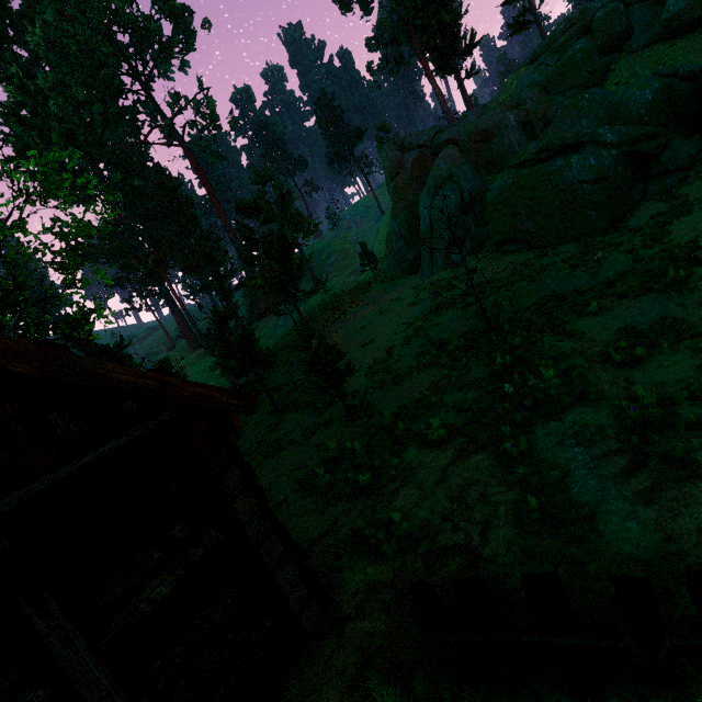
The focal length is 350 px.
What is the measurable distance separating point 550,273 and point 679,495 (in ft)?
38.3

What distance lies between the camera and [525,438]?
6633 millimetres

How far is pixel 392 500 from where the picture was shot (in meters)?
6.99

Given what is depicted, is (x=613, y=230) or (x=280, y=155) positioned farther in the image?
(x=280, y=155)

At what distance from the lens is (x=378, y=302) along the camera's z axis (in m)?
27.6

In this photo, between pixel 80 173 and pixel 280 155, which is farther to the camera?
pixel 280 155

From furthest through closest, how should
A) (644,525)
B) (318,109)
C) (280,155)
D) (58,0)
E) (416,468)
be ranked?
1. (280,155)
2. (318,109)
3. (58,0)
4. (416,468)
5. (644,525)

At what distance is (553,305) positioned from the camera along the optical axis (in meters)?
12.9

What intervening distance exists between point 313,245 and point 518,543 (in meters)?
67.5

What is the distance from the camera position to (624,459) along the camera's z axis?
5371 millimetres

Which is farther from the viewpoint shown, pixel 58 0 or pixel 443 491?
pixel 58 0

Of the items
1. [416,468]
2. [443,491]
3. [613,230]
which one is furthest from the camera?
[613,230]

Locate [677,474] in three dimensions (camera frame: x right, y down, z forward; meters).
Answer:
(4.39, 1.66, 4.73)

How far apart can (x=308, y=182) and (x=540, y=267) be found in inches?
2561

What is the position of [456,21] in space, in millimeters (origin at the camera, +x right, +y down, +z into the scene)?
(9509, -29610, 31531)

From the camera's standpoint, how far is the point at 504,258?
20.3 m

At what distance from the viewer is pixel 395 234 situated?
103 feet

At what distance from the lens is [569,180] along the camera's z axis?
54.1 ft

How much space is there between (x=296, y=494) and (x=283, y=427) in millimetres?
6581

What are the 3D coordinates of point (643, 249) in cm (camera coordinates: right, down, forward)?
(1003, -348, 1205)

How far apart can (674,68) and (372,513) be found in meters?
25.3

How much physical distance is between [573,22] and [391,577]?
36.4 meters

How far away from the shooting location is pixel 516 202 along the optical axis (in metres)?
19.3
